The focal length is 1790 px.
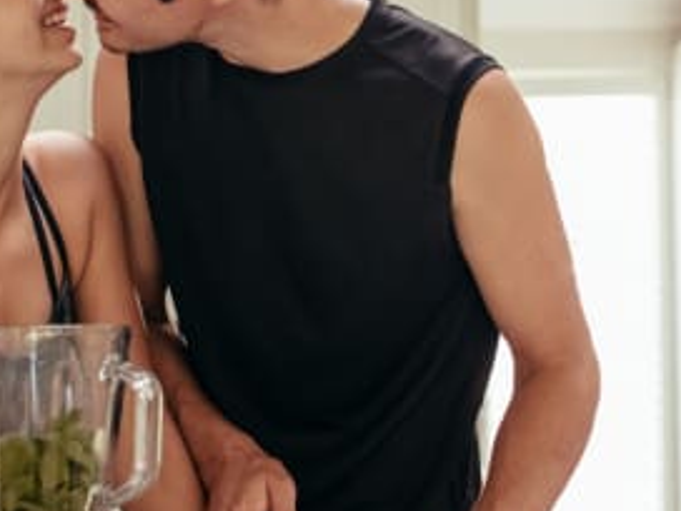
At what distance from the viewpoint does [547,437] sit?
1561 mm

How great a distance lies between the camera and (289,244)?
5.31 feet

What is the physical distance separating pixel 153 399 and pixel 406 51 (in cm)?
53

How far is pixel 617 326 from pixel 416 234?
20.0ft

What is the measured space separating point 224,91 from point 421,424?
354 mm

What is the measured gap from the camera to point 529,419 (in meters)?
1.57

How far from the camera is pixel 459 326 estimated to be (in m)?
1.64

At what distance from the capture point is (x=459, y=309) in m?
1.63

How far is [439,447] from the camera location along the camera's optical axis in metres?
1.67

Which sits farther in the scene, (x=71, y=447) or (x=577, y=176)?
(x=577, y=176)

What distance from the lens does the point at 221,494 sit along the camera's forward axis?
1.51 meters

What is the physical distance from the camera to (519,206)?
157cm

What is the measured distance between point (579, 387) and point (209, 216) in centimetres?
37

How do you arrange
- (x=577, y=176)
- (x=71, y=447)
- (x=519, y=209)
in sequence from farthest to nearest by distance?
(x=577, y=176) → (x=519, y=209) → (x=71, y=447)

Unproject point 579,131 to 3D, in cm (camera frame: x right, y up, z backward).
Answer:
(102, 53, -754)

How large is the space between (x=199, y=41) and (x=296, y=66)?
0.09 metres

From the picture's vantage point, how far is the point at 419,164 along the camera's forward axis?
158 centimetres

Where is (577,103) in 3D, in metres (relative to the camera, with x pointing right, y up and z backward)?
(1.01, 0.65, -7.55)

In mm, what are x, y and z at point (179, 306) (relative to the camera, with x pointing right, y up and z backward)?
(-148, -47, -1668)

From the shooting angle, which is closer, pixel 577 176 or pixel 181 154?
pixel 181 154

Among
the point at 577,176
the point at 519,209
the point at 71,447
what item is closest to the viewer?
the point at 71,447

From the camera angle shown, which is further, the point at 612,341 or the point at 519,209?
the point at 612,341

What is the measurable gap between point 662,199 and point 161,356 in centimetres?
601
